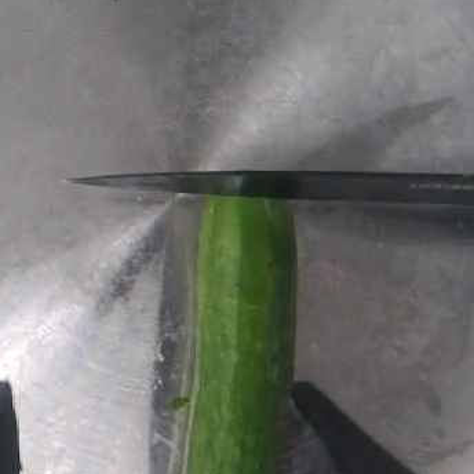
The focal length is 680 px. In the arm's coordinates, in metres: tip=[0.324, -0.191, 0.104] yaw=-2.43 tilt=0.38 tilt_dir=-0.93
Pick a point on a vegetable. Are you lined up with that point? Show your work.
Vegetable: pixel (233, 407)
Spot straight below the gripper: (139, 363)
Offset right in the picture ≈ 0.021 m
Offset up in the picture ≈ -0.003 m
Picture right, in the arm's axes = (cos(yaw), sin(yaw)) = (cos(-2.43), sin(-2.43)) = (-0.757, -0.653)
Picture up, in the arm's axes = (-sin(yaw), cos(yaw)) = (0.653, -0.757)
Move = offset right * picture right + offset up * picture up = 0.021 * (-0.757, -0.653) + (-0.003) * (0.653, -0.757) = (-0.018, -0.011) m
Goal = tip + move = (0.324, -0.191) + (-0.018, -0.011) = (0.306, -0.202) m
Distance to move = sqrt((-0.018)^2 + (-0.011)^2) = 0.021 m
Lined up (within 0.02 m)? 0.021 >= 0.02, so no
